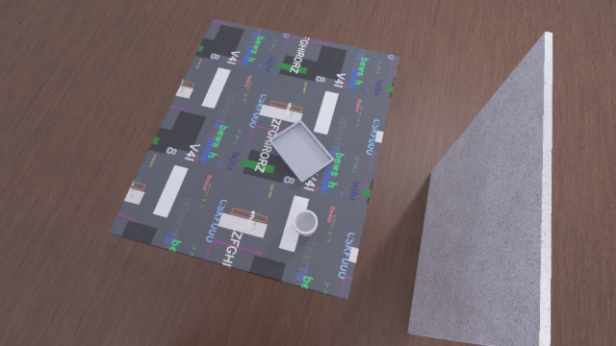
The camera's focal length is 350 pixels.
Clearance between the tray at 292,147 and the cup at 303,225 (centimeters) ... 9 cm
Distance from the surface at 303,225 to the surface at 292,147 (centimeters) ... 24 cm
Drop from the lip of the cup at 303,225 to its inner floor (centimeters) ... 4 cm
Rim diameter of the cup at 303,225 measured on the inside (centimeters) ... 5 cm
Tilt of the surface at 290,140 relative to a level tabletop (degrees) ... 0 degrees
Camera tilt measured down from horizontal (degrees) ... 68 degrees
